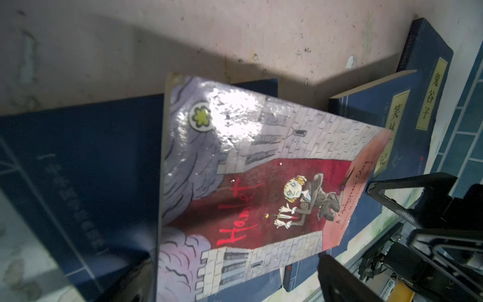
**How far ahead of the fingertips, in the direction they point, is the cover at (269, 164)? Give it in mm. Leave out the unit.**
30

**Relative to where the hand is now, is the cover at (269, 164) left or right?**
right

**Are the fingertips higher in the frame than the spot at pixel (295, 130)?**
no

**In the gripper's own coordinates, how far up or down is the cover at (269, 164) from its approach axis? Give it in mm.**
up 40

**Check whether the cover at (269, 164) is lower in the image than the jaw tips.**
no

